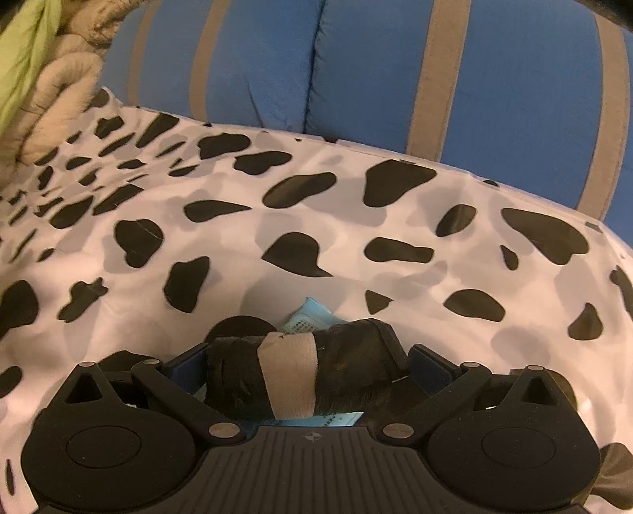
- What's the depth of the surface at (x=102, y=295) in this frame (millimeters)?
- 209 mm.
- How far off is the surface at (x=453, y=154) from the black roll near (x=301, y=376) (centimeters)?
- 30.6 cm.
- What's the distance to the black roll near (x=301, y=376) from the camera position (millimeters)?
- 117 mm.
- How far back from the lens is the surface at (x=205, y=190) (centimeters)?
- 30.8 cm.
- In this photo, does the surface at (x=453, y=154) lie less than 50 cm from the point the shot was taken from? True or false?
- True.
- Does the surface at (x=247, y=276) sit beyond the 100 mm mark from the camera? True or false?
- True.
